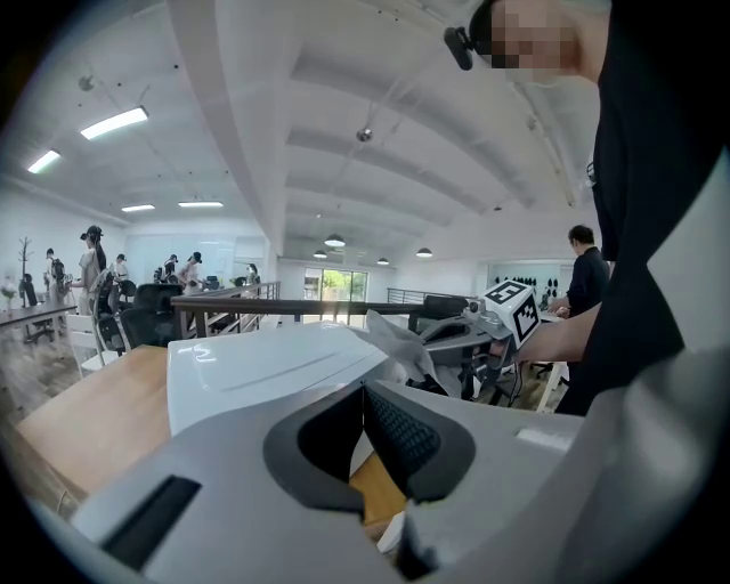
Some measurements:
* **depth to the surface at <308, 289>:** 5.79m
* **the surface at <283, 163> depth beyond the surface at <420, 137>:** 0.67m
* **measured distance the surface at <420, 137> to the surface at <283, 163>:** 2.74m
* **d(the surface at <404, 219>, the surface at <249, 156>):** 4.95m
